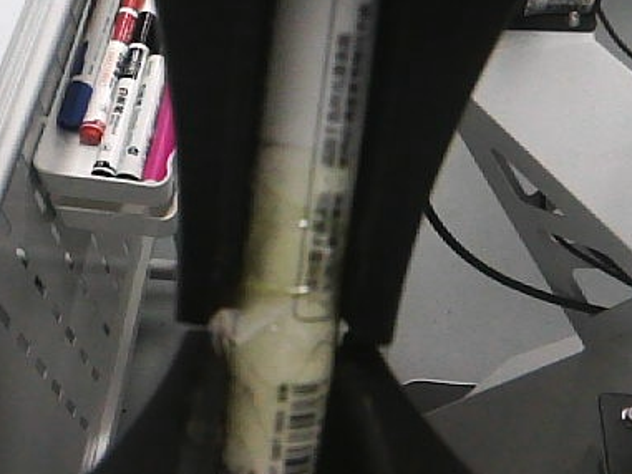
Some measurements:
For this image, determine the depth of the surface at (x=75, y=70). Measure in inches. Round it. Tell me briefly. The range from the camera to the surface at (x=75, y=70) is 21 in.
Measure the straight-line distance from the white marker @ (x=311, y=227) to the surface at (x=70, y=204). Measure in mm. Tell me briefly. The distance separating the white marker @ (x=311, y=227) and the surface at (x=70, y=204) is roughly 453 mm.
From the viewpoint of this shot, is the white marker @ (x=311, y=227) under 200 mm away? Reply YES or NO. YES.
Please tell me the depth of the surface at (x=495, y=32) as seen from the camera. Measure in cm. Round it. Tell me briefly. Seen from the camera, the surface at (x=495, y=32) lies at a depth of 9 cm.
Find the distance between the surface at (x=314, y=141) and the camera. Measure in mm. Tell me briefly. The depth of the surface at (x=314, y=141) is 88 mm.
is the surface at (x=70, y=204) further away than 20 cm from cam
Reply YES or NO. YES.
